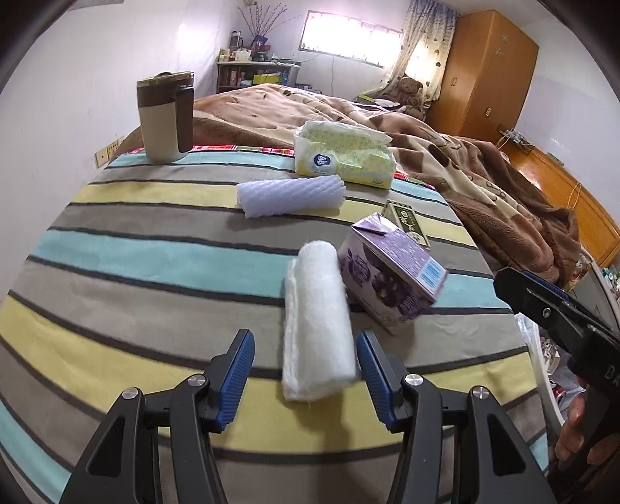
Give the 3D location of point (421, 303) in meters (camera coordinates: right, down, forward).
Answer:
(0.068, 0.019, 0.129)

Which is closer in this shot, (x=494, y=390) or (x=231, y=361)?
(x=231, y=361)

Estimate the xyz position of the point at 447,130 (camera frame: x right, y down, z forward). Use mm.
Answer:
(1239, -1250, 1560)

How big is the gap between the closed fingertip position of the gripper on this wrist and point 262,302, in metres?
0.044

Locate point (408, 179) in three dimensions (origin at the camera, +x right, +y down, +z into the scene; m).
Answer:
(0.173, -0.159, 0.362)

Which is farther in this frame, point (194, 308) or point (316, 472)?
point (194, 308)

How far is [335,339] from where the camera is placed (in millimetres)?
115

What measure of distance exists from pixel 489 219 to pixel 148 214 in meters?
0.634

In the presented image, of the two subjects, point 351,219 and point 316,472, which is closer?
point 316,472

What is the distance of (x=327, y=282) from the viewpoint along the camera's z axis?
0.136m

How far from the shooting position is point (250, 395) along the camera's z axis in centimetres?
11.8

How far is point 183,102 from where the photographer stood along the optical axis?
200 millimetres

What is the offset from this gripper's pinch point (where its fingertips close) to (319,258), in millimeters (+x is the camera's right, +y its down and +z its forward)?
(7, -44, 18)

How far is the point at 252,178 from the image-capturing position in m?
0.265

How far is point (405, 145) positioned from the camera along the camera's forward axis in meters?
0.584

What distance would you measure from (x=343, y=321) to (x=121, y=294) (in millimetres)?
159

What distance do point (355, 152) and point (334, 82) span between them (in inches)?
94.47

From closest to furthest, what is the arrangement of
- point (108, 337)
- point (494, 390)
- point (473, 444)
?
1. point (473, 444)
2. point (108, 337)
3. point (494, 390)

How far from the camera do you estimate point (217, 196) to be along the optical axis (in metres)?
0.230

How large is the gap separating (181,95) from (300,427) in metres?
0.336

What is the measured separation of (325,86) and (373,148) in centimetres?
239.8

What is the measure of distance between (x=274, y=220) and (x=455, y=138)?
1055 millimetres

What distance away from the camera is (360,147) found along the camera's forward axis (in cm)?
28.6

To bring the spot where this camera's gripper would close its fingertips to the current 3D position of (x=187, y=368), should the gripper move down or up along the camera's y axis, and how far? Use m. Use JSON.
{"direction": "down", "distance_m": 0.022}

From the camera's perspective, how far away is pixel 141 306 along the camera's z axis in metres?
0.137

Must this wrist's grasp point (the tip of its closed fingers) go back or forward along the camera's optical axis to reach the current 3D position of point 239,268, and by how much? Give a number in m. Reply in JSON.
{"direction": "forward", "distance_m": 0.044}

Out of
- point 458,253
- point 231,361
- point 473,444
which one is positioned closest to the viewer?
point 473,444
